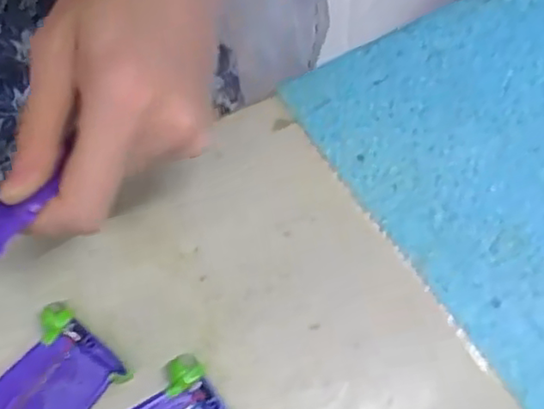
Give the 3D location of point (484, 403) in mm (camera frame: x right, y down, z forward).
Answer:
(84, 82, 277)

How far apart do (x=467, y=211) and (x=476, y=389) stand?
0.263 feet

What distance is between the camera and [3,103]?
340 millimetres

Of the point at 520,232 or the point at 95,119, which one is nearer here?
the point at 95,119

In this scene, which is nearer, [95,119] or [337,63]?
[95,119]

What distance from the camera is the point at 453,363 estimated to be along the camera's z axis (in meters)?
0.28

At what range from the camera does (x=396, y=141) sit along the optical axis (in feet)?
1.06

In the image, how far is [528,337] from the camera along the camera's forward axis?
29.5cm

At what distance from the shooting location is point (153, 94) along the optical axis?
208 mm

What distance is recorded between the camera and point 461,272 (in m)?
0.30

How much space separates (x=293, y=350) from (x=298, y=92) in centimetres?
12.7

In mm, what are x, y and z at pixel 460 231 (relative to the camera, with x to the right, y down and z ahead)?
(82, 13, 310)

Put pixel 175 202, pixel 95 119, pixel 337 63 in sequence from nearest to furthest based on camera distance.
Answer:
pixel 95 119, pixel 175 202, pixel 337 63

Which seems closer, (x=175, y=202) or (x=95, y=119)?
(x=95, y=119)

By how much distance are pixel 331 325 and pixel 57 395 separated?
0.390ft

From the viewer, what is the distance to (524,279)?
30.4 centimetres

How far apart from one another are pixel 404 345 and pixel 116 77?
0.17 metres

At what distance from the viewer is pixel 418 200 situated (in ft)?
1.03

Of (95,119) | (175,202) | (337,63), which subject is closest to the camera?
(95,119)

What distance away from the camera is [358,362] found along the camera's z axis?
277 mm

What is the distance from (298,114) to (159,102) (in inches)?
4.78

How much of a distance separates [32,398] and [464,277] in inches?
7.62

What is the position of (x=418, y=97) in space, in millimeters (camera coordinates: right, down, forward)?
(68, -51, 334)
